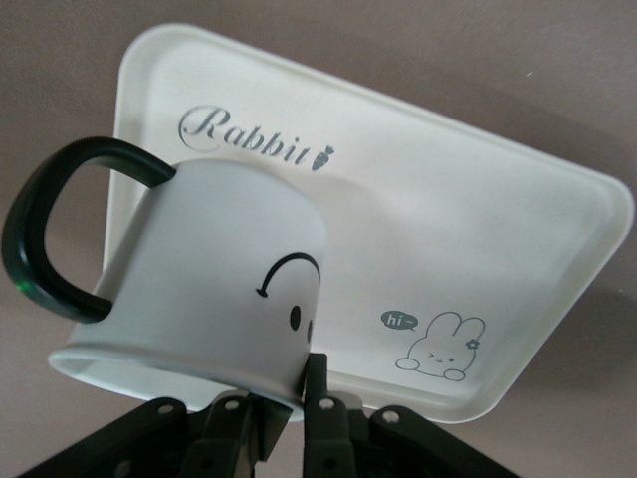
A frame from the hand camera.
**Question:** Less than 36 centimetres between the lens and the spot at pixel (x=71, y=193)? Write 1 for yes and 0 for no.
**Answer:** 1

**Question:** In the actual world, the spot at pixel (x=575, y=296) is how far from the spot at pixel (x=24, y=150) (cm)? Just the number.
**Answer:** 36

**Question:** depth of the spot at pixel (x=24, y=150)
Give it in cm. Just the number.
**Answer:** 22

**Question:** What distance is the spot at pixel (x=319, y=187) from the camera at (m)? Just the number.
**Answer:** 0.23

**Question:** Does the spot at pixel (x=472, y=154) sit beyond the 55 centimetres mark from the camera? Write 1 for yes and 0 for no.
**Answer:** 0

